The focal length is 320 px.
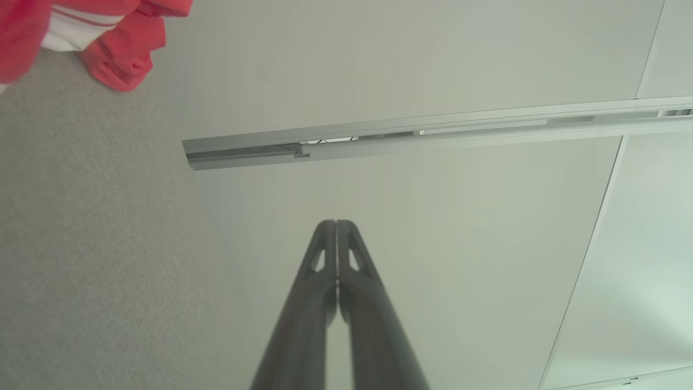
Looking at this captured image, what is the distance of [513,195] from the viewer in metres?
0.728

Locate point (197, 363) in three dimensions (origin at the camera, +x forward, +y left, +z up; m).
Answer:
(0.331, 0.153, -0.174)

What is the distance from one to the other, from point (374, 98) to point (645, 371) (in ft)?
4.215

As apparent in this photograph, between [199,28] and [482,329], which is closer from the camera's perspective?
[199,28]

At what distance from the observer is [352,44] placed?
57.0 centimetres

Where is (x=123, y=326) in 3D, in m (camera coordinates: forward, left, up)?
(0.218, 0.153, -0.091)

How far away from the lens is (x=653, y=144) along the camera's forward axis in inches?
26.51

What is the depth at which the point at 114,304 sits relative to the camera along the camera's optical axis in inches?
8.31

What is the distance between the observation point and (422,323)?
0.909 metres

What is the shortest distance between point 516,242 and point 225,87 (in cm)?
73.8

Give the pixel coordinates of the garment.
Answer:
(54, 4)

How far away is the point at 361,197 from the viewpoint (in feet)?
2.380

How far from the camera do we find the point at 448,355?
0.975 m

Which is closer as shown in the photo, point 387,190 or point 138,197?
point 138,197

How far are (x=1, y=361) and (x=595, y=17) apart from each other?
32.23 inches

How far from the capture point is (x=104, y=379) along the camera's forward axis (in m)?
0.196

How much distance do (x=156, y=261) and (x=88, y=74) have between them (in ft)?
0.496

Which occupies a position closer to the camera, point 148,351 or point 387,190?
point 148,351
